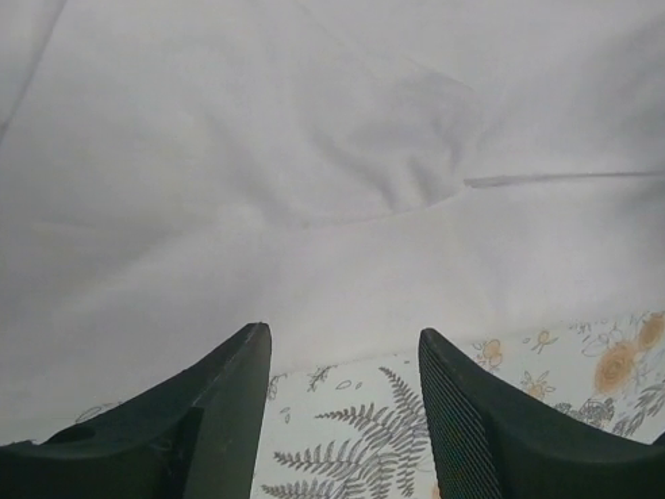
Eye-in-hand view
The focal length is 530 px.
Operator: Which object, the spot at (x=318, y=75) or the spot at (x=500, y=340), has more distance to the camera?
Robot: the spot at (x=500, y=340)
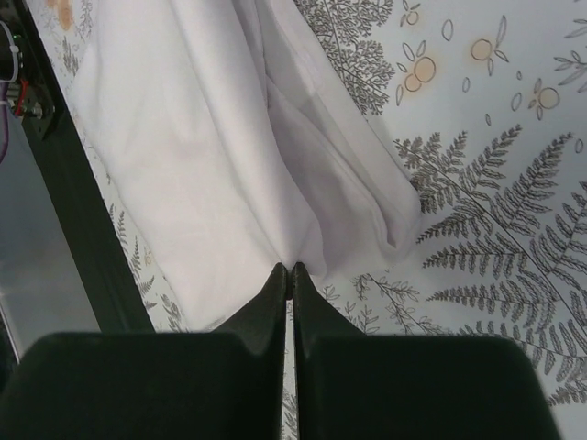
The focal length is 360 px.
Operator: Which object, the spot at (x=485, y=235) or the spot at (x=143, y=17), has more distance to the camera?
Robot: the spot at (x=143, y=17)
